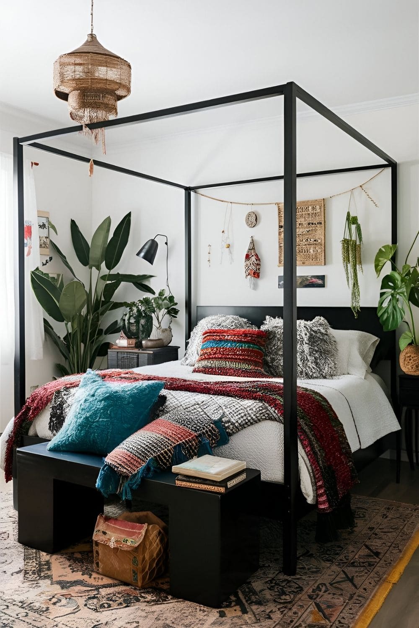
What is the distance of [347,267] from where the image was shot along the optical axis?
14.1 feet

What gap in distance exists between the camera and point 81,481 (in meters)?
2.58

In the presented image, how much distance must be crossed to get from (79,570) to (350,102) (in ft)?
12.3

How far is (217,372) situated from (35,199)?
8.03ft

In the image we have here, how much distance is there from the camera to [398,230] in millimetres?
4320

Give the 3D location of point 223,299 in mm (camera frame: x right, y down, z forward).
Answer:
(122, -130, 5137)

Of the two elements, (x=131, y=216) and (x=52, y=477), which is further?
(x=131, y=216)

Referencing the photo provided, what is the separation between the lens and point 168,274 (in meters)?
5.43

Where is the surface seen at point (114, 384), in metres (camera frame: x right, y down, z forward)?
(-0.50, 0.37, 3.00)

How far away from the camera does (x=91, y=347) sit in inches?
217

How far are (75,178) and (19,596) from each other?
424 centimetres

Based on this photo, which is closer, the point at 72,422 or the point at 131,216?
the point at 72,422

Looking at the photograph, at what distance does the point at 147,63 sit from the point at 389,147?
6.26 feet

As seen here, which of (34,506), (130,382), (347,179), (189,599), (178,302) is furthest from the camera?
(178,302)

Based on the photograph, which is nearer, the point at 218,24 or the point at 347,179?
the point at 218,24

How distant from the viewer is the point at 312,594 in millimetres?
2311

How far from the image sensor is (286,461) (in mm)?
2506

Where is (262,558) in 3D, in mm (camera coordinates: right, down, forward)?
(246, 1136, 2648)

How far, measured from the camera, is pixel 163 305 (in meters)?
5.09

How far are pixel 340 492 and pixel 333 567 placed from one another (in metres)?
0.35

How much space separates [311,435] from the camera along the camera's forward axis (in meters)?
2.71

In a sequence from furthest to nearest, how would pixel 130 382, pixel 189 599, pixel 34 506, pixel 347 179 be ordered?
pixel 347 179, pixel 130 382, pixel 34 506, pixel 189 599

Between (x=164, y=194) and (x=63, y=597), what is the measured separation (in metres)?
3.91
